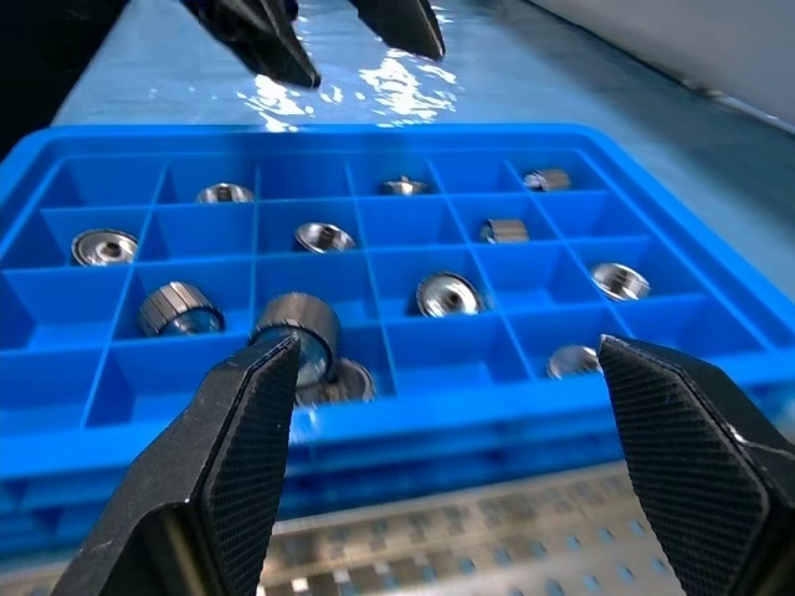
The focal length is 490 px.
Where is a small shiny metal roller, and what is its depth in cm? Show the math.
Position in the image: (175, 309)
Edge pixels: (139, 310), (214, 307)
Apparent span = √((214 − 139)² + (310 − 307)²) = 75 px
Actual span ≈ 3.3 cm
Depth = focal length × actual span / apparent span = 490 × 3.3 / 75 = 21.6 cm
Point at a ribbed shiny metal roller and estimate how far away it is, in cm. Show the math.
Position in the image: (288, 313)
Edge pixels: (269, 304), (335, 367)
Apparent span = √((335 − 269)² + (367 − 304)²) = 91 px
Actual span ≈ 3.5 cm
Depth = focal length × actual span / apparent span = 490 × 3.5 / 91 = 18.8 cm
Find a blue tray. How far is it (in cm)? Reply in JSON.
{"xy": [467, 410], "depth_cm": 16.3}
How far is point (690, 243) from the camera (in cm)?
25.6
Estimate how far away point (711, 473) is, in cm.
6.7
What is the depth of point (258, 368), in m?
0.082
